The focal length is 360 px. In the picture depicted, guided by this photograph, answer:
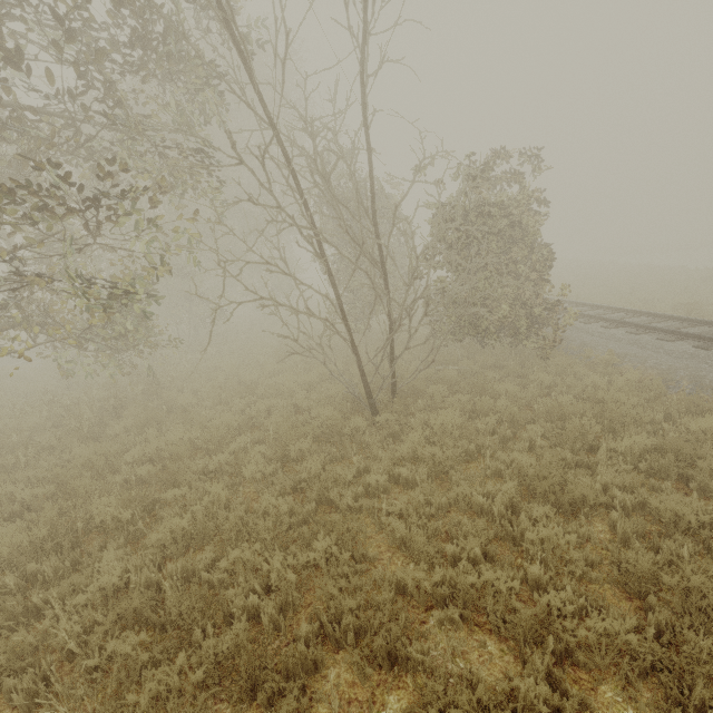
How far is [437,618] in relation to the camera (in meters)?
3.67

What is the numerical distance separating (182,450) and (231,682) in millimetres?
4678

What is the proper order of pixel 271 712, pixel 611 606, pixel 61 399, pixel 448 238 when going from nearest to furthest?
pixel 271 712 → pixel 611 606 → pixel 448 238 → pixel 61 399

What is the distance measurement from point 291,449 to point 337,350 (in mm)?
7802

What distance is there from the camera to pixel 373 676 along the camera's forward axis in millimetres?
3346

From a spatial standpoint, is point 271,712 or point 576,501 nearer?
point 271,712

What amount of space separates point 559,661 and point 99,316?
23.3 feet

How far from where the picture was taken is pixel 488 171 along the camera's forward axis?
358 inches

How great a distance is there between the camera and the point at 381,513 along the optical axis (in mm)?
5066

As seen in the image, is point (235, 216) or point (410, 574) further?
point (235, 216)

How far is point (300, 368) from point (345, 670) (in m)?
9.55

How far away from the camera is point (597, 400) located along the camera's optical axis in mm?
7449

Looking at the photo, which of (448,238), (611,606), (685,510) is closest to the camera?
(611,606)

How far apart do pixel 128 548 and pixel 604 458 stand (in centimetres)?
710

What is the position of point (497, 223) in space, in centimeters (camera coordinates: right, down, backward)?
(353, -333, -893)

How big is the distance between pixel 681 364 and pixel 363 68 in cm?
942

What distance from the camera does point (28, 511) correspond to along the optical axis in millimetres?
6340

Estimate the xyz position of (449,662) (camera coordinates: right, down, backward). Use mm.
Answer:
(885, 2910, -3393)

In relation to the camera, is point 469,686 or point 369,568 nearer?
point 469,686

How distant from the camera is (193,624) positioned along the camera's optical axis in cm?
370

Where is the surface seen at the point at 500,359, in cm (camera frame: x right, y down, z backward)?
(442, 9, -1092)

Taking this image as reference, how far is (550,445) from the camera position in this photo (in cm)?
642

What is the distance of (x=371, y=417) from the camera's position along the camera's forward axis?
27.2ft
